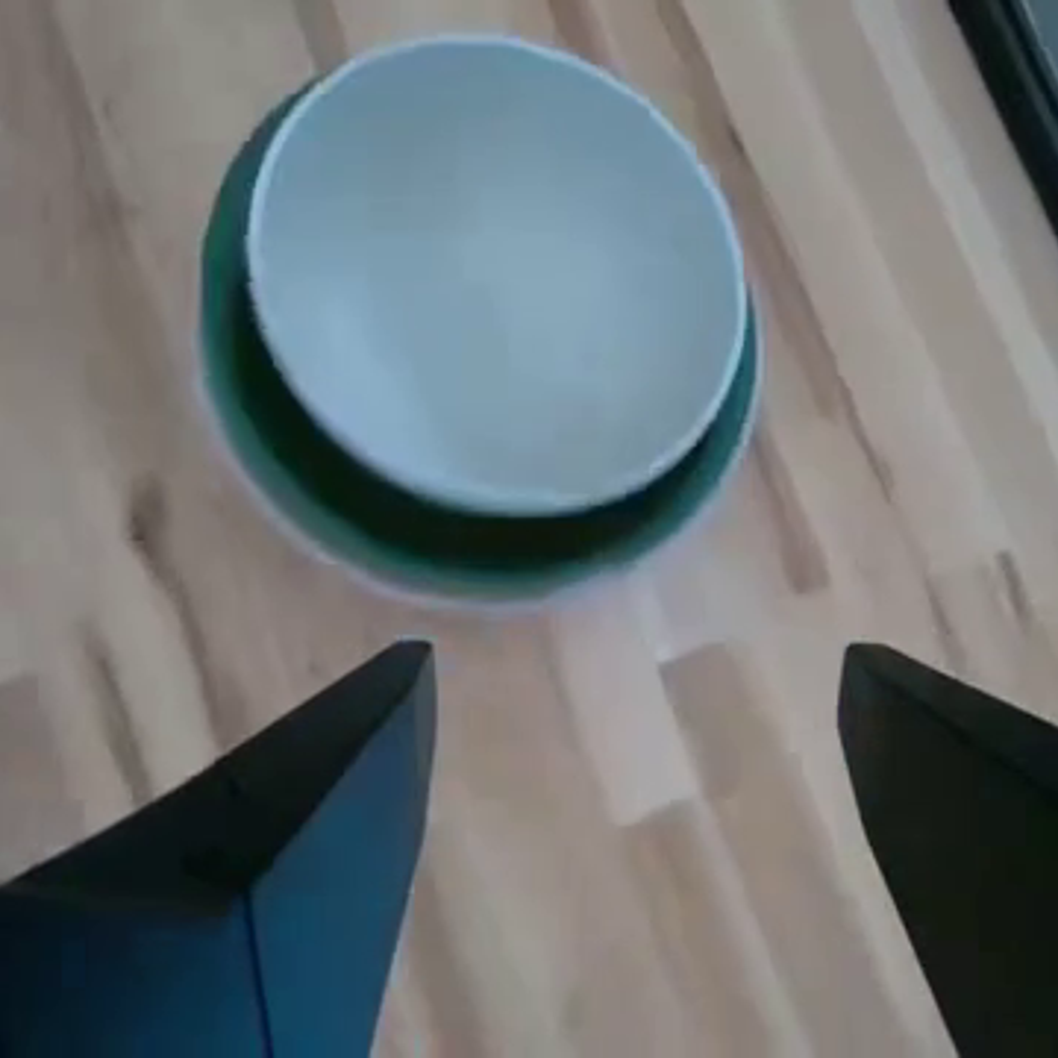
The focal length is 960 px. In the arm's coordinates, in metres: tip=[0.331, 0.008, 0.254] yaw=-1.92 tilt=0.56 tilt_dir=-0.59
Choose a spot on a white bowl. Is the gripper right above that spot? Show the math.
White bowl: pixel (492, 265)
Going straight down, the gripper lands at: (480, 702)
Gap right in the picture ≈ -0.005 m
Gap up in the picture ≈ 0.136 m
Picture right, in the arm's axes = (cos(yaw), sin(yaw)) = (cos(-1.92), sin(-1.92)) = (-0.342, -0.940)
Picture up, in the arm's axes = (-sin(yaw), cos(yaw)) = (0.940, -0.342)
Move = gap right × picture right + gap up × picture up = -0.005 × (-0.342, -0.940) + 0.136 × (0.940, -0.342) = (0.130, -0.042) m
New position = tip + move = (0.331, 0.008) + (0.130, -0.042) = (0.461, -0.034) m
Distance to move = √(0.130² + (-0.042)²) = 0.137 m
Lined up (within 0.02 m)? 0.137 ≥ 0.02, so no
